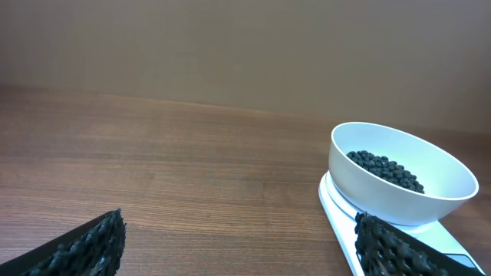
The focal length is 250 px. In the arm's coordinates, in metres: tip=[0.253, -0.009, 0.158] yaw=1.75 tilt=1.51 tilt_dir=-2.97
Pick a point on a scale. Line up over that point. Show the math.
Scale: pixel (432, 234)
Going straight down, the gripper lands: below the image
Error right in the image ≈ 0.258 m
Error up in the image ≈ 0.143 m
Image right, in the arm's axes = (cos(yaw), sin(yaw)) = (cos(1.75), sin(1.75)) = (-0.178, 0.984)
Image up, in the arm's axes = (-sin(yaw), cos(yaw)) = (-0.984, -0.178)
Move = error right × image right + error up × image up = 0.258 × (-0.178, 0.984) + 0.143 × (-0.984, -0.178) = (-0.187, 0.228) m
Goal = tip + move = (0.253, -0.009) + (-0.187, 0.228) = (0.066, 0.219) m
Length of the move = √((-0.187)² + 0.228²) = 0.295 m
Lined up before moving (within 0.02 m)? 0.295 ≥ 0.02, so no
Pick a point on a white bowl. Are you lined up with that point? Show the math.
White bowl: pixel (404, 207)
Going straight down, the gripper lands: below the image
Error right in the image ≈ 0.180 m
Error up in the image ≈ 0.122 m
Image right, in the arm's axes = (cos(yaw), sin(yaw)) = (cos(1.75), sin(1.75)) = (-0.178, 0.984)
Image up, in the arm's axes = (-sin(yaw), cos(yaw)) = (-0.984, -0.178)
Move = error right × image right + error up × image up = 0.180 × (-0.178, 0.984) + 0.122 × (-0.984, -0.178) = (-0.152, 0.155) m
Goal = tip + move = (0.253, -0.009) + (-0.152, 0.155) = (0.101, 0.146) m
Length of the move = √((-0.152)² + 0.155²) = 0.217 m
Lined up (within 0.02 m)? 0.217 ≥ 0.02, so no
